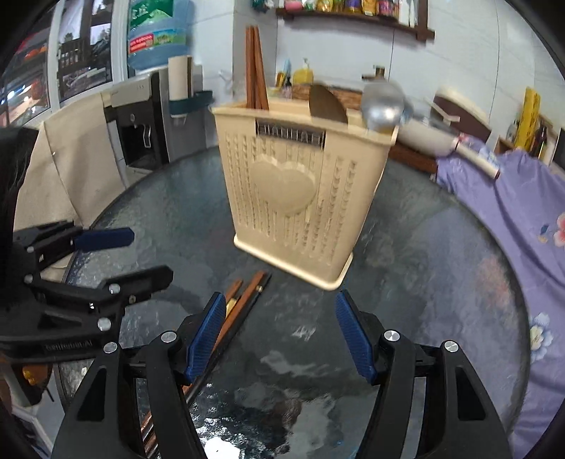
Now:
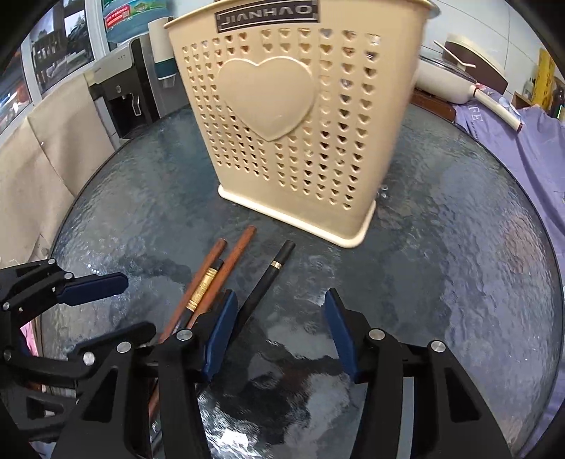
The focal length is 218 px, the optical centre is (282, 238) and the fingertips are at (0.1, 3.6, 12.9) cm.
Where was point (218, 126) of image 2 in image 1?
[244, 196]
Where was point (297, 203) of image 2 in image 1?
[294, 257]
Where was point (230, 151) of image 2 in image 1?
[250, 214]
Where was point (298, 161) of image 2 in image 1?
[299, 229]
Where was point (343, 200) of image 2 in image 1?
[326, 258]
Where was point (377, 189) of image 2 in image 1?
[351, 250]
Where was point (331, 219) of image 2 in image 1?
[317, 269]
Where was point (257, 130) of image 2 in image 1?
[273, 205]
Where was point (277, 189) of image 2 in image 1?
[282, 246]
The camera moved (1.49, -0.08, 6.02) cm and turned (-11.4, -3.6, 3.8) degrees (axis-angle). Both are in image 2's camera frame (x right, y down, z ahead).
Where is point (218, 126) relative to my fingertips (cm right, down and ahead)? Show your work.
In image 1: (244, 196)
Lens distortion: too large to triangulate
Estimated depth ≈ 12.3 cm
Right of the camera ≈ -4.1 cm
Down from the camera ≈ -7.2 cm
From the fingertips = (right, down, depth) - fingertips = (-4.1, -7.2, 12.3) - (0.1, 3.6, 12.9) = (-4.2, -10.8, -0.6) cm
Between the fingers? no
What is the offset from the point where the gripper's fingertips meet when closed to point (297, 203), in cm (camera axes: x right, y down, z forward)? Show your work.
In image 1: (294, 257)
Lens distortion: small
Without the rotation = (294, 257) rotated by (11.4, 3.6, -3.8) degrees = (308, 212)
Disparity in x = 308 - 297 = 11 px
Pixels from centre = 308 - 282 = 26 px
Depth = (focal length * move right - pixels from centre * move ahead) / disparity = (218 * 1.49 - 26 * 6.02) / 11 = (324.82 - 156.52) / 11 = 168.3 / 11 = 15.3 cm
Right of the camera = (x - centre x) * depth / focal length = (297 - 282) * 15.3 / 218 = 1.1 cm
Down from the camera = (y - centre y) * depth / focal length = (203 - 238) * 15.3 / 218 = -2.5 cm
From the fingertips = (right, down, depth) - fingertips = (1.1, -2.5, 15.3) - (0.1, 3.6, 12.9) = (1.0, -6.1, 2.4) cm
Between the fingers? no
